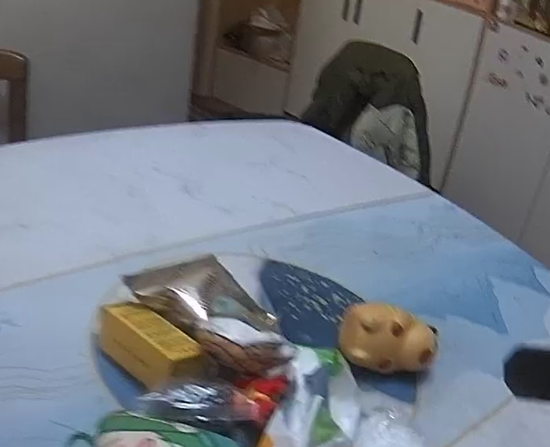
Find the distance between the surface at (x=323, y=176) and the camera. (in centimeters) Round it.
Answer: 73 cm.
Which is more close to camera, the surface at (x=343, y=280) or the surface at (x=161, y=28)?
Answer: The surface at (x=343, y=280).
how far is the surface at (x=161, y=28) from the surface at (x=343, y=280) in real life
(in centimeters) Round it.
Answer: 115 cm.
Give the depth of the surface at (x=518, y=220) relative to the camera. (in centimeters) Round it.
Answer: 212 cm.
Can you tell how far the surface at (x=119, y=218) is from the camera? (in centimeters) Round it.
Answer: 53 cm.
